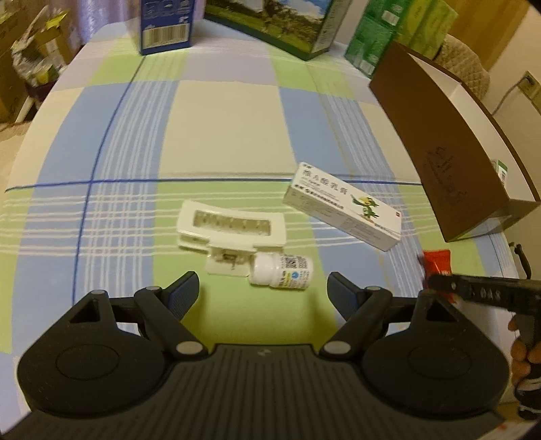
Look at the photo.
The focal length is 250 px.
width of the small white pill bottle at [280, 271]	2.7 centimetres.
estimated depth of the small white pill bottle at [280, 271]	18.6 centimetres.
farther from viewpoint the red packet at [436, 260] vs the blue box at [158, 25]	The blue box.
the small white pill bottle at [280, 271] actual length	4.8 centimetres.
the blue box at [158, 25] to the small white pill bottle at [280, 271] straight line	39.4 centimetres.
